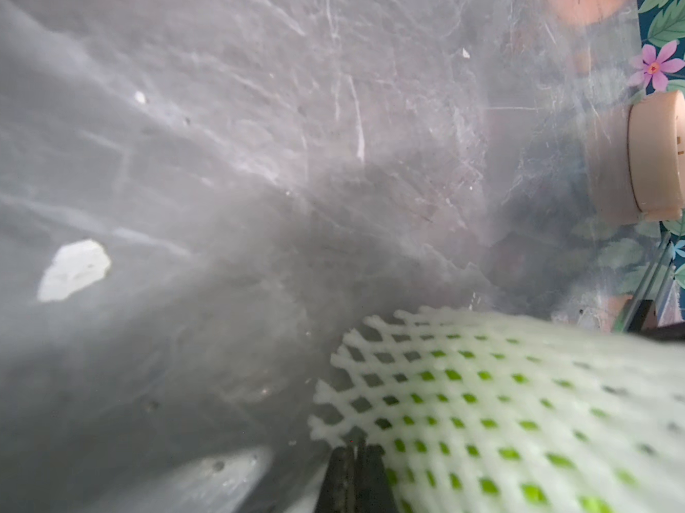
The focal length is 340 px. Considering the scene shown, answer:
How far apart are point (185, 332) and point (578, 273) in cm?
28.0

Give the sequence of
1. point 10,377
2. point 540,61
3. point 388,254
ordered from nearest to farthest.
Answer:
point 10,377 → point 388,254 → point 540,61

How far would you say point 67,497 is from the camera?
0.227 ft

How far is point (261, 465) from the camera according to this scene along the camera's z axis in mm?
93

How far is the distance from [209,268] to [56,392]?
0.037 metres

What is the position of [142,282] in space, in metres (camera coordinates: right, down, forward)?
(-0.044, 0.006, 0.079)

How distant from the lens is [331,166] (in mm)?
114

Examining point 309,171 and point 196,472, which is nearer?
point 196,472

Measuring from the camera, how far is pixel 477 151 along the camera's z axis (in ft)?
0.559

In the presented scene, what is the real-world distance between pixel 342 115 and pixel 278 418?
92mm

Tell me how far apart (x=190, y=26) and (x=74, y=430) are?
0.293ft

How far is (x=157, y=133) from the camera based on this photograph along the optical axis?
8.3 cm

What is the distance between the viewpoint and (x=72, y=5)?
7.5cm

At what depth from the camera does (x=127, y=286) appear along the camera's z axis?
0.078 meters

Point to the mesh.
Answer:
(532, 492)

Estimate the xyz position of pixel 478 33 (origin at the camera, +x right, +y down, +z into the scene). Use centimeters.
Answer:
(7.1, -10.8, 17.7)

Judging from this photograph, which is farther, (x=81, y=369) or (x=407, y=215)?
(x=407, y=215)

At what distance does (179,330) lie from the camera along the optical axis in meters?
0.083
